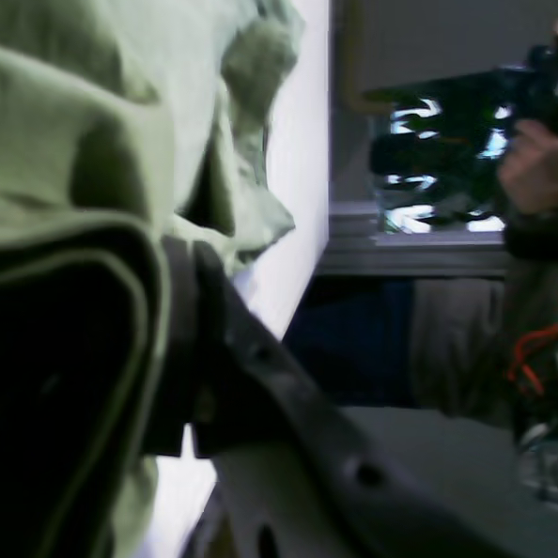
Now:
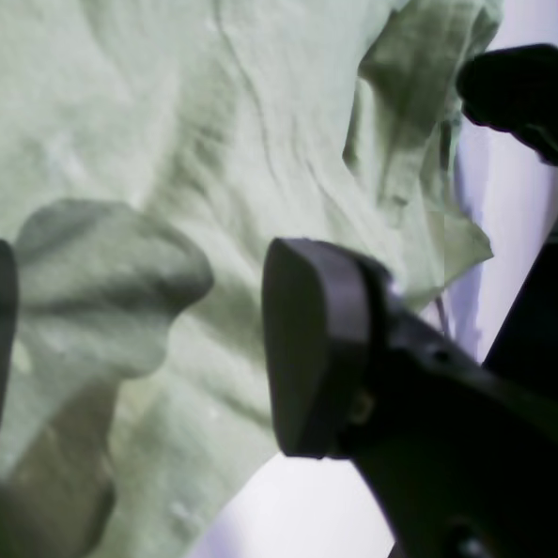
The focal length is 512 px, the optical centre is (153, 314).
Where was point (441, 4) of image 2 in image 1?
[267, 33]
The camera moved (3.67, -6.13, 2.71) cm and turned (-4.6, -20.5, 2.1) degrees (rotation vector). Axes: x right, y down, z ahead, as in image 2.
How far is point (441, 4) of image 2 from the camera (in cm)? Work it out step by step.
Match in image 1: (267, 33)
Lens distortion: small
With the camera's turn undone = (267, 33) rotated by (4.6, 20.5, -2.1) degrees = (485, -85)
Parallax in y = -85 - 4 = -89 px
Pixels from centre = -85 - 314 = -399 px
Depth = (focal length × move down - pixels from centre × move ahead) / parallax = (512 × (-6.13) - (-399) × 2.71) / (-89) = (-3138.56 - (-1081.29)) / (-89) = -2057.27 / (-89) = 23.1 cm
